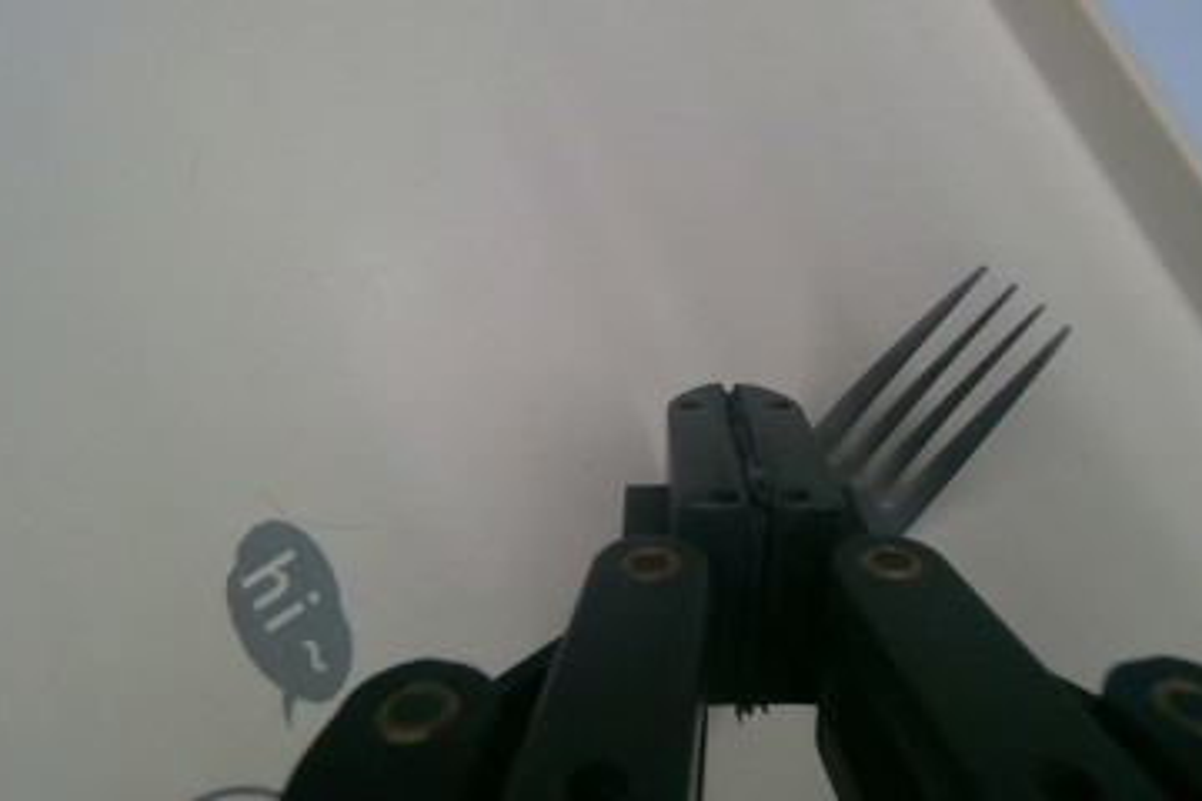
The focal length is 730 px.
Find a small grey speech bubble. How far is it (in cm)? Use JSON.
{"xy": [282, 589], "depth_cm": 12.8}
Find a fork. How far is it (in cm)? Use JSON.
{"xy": [866, 465], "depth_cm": 12.5}
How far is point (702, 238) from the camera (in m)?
0.14
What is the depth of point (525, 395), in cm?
13.6
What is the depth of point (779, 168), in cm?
14.7
